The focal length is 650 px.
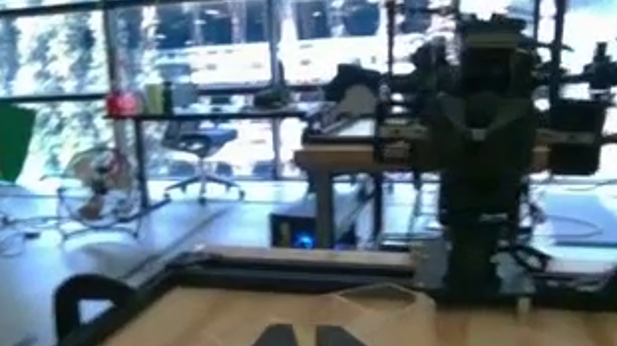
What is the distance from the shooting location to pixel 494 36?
589 millimetres

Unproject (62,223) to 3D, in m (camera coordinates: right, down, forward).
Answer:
(-1.718, 0.350, 4.355)

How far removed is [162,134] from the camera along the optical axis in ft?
15.429

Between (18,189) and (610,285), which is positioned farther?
(18,189)

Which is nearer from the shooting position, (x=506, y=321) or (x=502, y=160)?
(x=502, y=160)

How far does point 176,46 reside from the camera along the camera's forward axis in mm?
4633

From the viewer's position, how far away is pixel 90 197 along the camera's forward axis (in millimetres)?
4490

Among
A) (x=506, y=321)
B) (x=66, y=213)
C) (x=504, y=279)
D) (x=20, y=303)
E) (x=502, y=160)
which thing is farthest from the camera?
(x=66, y=213)

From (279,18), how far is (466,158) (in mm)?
4077

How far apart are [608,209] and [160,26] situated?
317.9cm

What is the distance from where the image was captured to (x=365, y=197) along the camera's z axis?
316.3 cm

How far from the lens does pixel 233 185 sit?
482.1 cm

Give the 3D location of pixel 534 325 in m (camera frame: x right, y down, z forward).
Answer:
(0.227, 0.155, 0.661)

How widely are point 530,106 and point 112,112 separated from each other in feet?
13.743

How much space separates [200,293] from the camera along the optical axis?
30.49 inches

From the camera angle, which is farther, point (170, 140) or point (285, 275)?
point (170, 140)

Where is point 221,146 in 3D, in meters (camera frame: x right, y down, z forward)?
(-0.644, -0.191, 4.751)

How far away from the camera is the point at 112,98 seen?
4443mm

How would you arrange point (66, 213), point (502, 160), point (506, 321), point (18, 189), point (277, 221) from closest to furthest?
1. point (502, 160)
2. point (506, 321)
3. point (277, 221)
4. point (66, 213)
5. point (18, 189)

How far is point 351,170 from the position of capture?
6.744ft

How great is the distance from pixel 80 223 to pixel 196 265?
3.917m

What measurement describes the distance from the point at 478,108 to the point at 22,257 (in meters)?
3.815

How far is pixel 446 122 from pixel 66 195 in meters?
4.445
